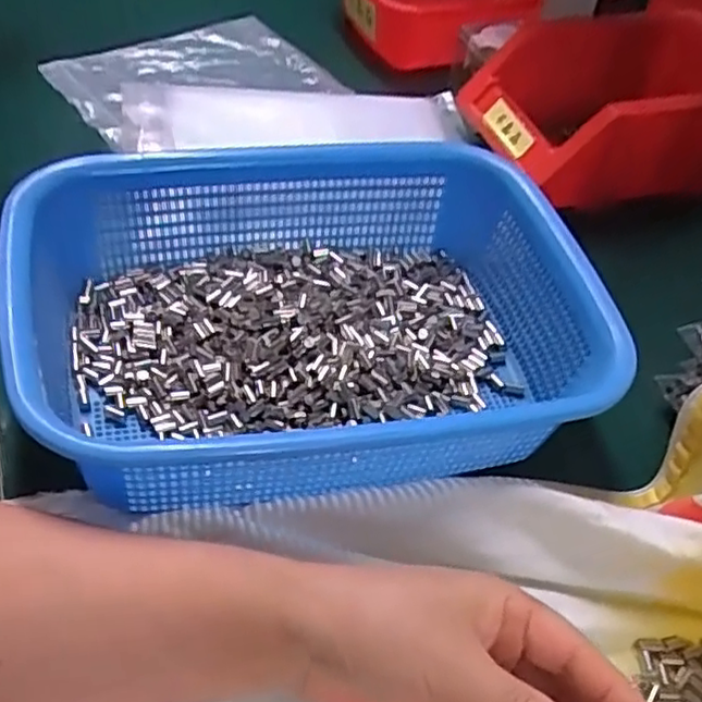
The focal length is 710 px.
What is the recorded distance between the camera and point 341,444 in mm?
295

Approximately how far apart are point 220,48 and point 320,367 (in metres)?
0.394

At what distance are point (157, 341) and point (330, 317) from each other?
0.319 ft

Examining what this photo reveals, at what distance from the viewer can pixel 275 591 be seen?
0.817 feet

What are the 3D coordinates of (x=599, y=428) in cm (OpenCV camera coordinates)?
(21.2, 7.1, 62.5)

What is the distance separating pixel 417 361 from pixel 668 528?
160 mm

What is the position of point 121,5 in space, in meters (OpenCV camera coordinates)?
(-0.230, -0.329, 0.779)

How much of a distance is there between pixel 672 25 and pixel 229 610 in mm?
524

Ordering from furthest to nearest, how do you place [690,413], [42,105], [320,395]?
[42,105]
[320,395]
[690,413]

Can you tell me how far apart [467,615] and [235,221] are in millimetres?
284

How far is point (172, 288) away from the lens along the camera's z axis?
42.3cm

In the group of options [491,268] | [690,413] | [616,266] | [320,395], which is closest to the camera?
[690,413]

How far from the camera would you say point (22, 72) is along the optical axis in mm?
630

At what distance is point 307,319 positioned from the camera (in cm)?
40.9

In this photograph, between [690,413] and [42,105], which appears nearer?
[690,413]

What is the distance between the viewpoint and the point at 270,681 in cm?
24.3

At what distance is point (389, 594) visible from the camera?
0.813ft

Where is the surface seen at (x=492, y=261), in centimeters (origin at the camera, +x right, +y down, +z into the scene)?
(8.5, -4.9, 46.2)

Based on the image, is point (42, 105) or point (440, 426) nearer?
point (440, 426)

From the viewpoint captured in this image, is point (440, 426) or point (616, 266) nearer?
point (440, 426)

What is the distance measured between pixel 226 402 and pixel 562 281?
189mm

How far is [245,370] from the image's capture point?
0.382 meters

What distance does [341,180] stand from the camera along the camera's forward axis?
1.452 ft
